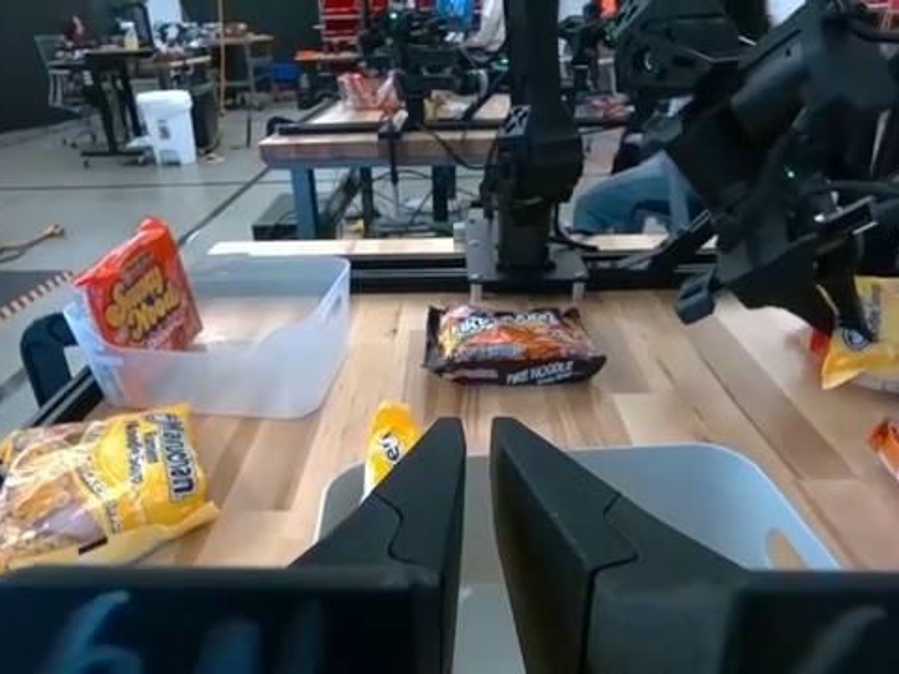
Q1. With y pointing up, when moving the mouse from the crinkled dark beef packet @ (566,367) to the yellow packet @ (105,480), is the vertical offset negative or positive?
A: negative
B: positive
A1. A

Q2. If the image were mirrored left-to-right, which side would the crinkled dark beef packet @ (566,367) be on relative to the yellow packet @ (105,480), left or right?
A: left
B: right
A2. A

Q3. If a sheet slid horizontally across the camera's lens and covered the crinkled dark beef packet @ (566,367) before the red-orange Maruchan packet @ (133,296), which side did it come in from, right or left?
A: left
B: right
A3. B

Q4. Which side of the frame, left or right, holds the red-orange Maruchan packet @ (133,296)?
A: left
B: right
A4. A

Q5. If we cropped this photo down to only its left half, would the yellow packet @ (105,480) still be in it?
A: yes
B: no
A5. A

